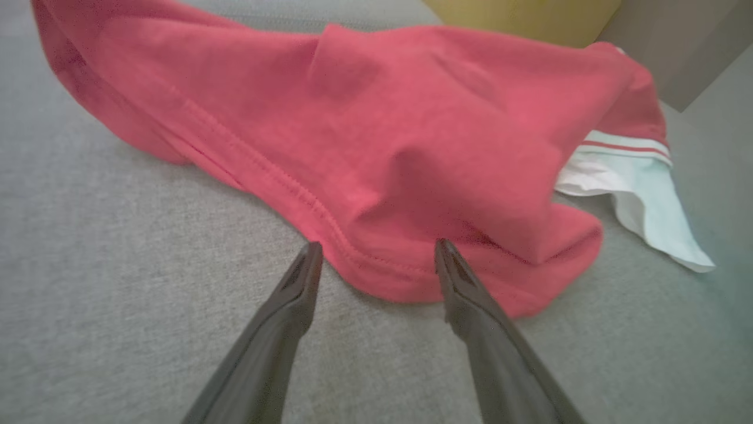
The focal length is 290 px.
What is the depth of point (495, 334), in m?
0.067
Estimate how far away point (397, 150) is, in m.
0.100
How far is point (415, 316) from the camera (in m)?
0.124
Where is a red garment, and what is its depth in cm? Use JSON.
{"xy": [401, 133], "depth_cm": 10.1}
